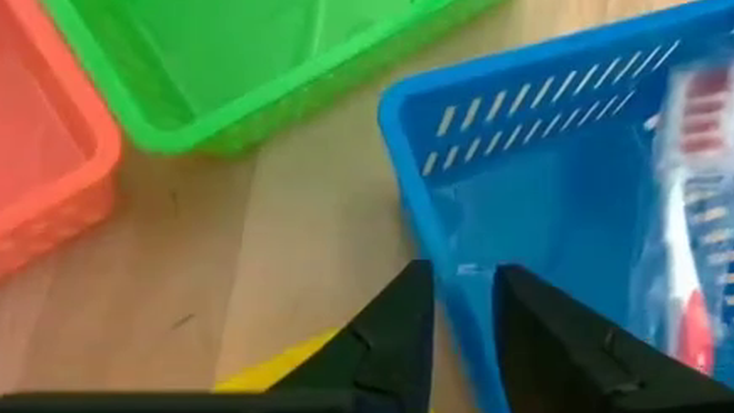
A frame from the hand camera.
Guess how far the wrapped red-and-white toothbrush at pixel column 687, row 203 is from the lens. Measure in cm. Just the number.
13.5
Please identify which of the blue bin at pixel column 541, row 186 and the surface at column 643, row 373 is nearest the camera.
surface at column 643, row 373
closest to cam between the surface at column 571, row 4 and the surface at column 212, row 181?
surface at column 212, row 181
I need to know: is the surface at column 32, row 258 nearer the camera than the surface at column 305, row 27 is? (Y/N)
Y.
